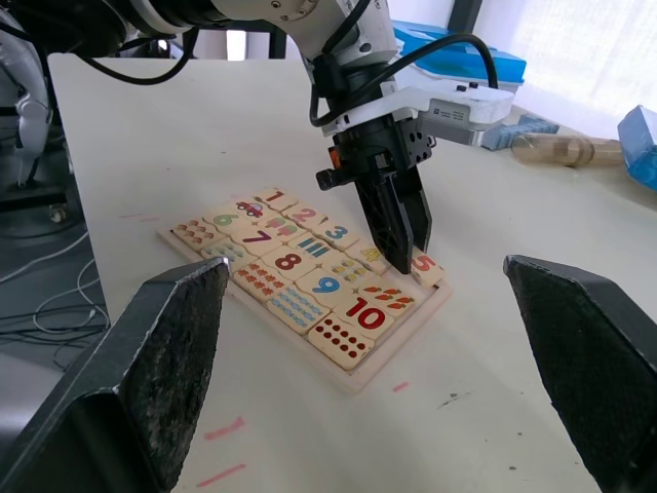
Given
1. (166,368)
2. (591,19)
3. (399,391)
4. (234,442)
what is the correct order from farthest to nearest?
(591,19) → (399,391) → (234,442) → (166,368)

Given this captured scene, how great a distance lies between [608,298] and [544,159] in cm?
53.0

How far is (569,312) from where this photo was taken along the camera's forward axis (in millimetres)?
75

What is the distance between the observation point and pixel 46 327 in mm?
1098

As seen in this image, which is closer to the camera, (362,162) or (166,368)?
(166,368)

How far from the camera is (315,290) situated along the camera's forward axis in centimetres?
28.3

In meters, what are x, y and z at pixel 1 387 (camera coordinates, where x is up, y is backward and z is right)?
(-0.122, -0.342, -0.283)

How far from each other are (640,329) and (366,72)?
24.3 centimetres

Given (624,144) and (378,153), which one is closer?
(378,153)

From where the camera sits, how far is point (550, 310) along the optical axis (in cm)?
8.2

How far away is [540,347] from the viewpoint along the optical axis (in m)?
0.087

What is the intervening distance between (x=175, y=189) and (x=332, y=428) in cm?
26.5

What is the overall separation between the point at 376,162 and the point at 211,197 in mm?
170

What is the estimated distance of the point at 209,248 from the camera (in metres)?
0.306

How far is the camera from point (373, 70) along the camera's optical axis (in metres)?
0.267

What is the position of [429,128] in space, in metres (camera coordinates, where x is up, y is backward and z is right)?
(0.072, -0.245, 0.063)

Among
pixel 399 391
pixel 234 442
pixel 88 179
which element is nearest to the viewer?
pixel 234 442

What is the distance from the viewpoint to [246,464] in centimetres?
18.7

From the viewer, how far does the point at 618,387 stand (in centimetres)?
6.3

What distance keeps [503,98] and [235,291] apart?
0.205m

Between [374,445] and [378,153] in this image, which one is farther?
[378,153]

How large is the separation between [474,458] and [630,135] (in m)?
0.518

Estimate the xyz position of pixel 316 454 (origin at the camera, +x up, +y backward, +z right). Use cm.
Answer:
(-10.2, -19.5, -0.5)
